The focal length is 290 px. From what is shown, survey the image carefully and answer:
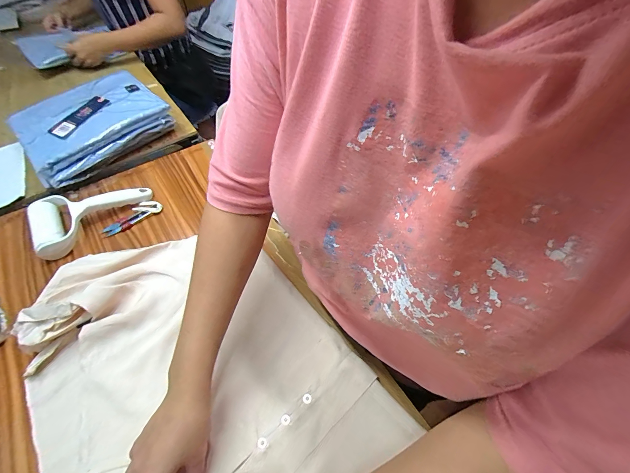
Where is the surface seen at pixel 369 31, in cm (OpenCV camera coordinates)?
(2.8, -10.5, 15.0)

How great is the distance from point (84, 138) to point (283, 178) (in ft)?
1.82

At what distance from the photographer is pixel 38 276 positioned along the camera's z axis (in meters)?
0.49

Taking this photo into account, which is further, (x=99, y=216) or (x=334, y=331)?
(x=99, y=216)

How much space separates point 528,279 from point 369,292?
0.375ft

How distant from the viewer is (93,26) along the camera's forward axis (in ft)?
3.19

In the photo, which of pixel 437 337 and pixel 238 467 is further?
pixel 238 467

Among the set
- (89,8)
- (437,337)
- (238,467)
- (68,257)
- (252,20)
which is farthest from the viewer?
(89,8)

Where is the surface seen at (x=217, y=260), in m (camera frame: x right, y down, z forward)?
(-0.104, 0.026, 0.312)

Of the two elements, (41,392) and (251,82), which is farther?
(41,392)

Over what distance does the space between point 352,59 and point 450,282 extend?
13.2 centimetres

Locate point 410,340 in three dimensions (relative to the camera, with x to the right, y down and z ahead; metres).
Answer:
(0.084, 0.092, 0.259)

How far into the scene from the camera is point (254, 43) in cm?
21.6

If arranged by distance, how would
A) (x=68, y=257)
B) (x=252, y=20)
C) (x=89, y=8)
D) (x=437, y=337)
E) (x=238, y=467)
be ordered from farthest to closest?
(x=89, y=8), (x=68, y=257), (x=238, y=467), (x=252, y=20), (x=437, y=337)

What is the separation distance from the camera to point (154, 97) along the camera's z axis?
2.012 feet

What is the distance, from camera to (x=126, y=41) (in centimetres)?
88.2

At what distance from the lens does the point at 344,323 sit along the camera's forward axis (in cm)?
35.2

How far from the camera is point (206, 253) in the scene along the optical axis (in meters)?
0.31

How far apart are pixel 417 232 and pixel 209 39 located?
1.86 meters

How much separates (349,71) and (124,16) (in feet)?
3.55

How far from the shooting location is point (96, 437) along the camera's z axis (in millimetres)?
347

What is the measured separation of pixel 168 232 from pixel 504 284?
524 millimetres

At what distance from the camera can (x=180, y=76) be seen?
108.1cm
